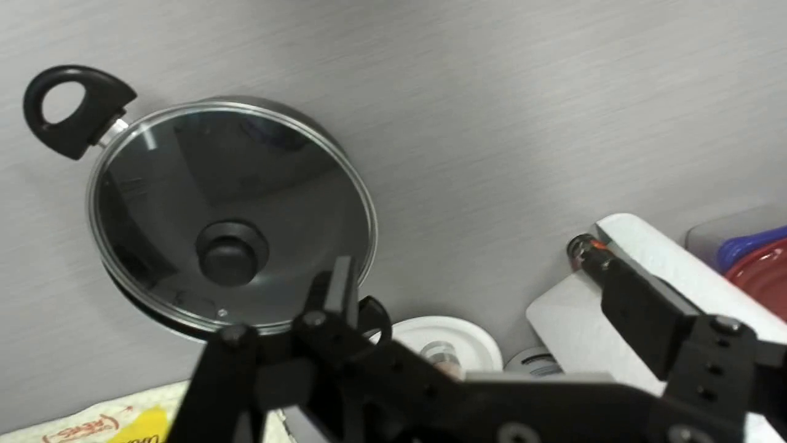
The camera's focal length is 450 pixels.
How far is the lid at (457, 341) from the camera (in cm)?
63.2
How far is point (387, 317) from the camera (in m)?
0.459
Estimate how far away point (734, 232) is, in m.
0.594
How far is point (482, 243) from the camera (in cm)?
56.1
